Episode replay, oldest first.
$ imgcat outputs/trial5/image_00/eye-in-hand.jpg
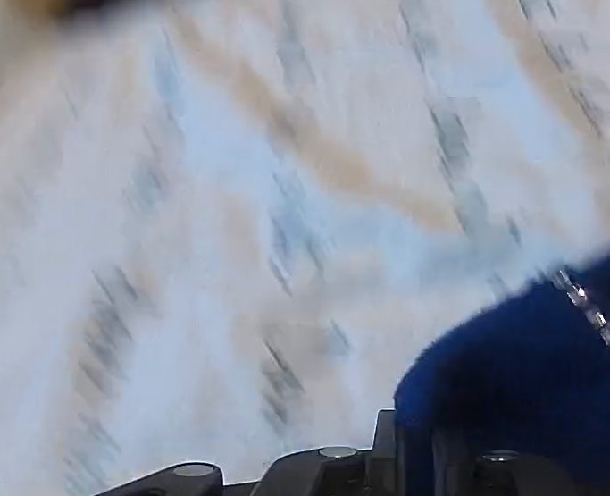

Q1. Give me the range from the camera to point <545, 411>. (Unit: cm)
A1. The scene depth at point <545, 411> is 16.3cm.

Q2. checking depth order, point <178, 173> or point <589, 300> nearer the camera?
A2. Measured from the camera, the closer of point <178, 173> and point <589, 300> is point <589, 300>.

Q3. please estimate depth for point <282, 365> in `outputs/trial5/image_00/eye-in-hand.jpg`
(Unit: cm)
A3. From where the picture was taken, point <282, 365> in `outputs/trial5/image_00/eye-in-hand.jpg` is about 20.6cm away.

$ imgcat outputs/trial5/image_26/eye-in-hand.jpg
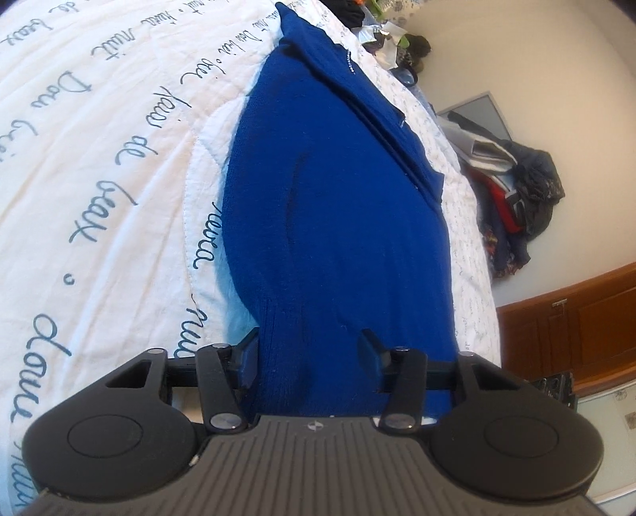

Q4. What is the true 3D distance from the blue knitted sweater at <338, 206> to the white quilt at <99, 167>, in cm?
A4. From the blue knitted sweater at <338, 206> to the white quilt at <99, 167> it is 20.1cm.

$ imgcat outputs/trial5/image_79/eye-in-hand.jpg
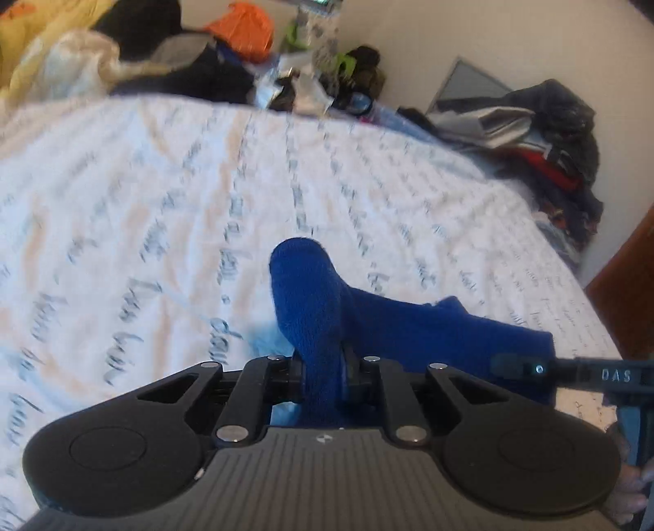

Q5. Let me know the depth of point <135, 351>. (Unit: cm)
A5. In this image, the depth of point <135, 351> is roughly 15.9cm.

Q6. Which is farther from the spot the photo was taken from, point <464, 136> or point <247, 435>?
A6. Of the pair point <464, 136> and point <247, 435>, the one farther out is point <464, 136>.

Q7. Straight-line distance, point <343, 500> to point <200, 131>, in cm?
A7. The real-world distance between point <343, 500> and point <200, 131> is approximately 45.2cm.

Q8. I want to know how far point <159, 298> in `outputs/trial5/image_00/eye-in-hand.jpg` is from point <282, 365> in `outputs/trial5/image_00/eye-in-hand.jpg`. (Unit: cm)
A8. Measured point to point, point <159, 298> in `outputs/trial5/image_00/eye-in-hand.jpg` and point <282, 365> in `outputs/trial5/image_00/eye-in-hand.jpg` are 5.8cm apart.

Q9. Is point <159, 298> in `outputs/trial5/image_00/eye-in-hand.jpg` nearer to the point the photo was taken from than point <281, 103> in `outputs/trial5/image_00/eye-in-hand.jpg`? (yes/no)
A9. yes

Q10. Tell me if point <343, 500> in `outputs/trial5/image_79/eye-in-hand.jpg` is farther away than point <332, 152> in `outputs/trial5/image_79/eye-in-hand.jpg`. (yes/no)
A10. no

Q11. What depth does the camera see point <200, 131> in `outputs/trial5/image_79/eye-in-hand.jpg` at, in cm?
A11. The distance between the camera and point <200, 131> in `outputs/trial5/image_79/eye-in-hand.jpg` comes out to 37.7cm.

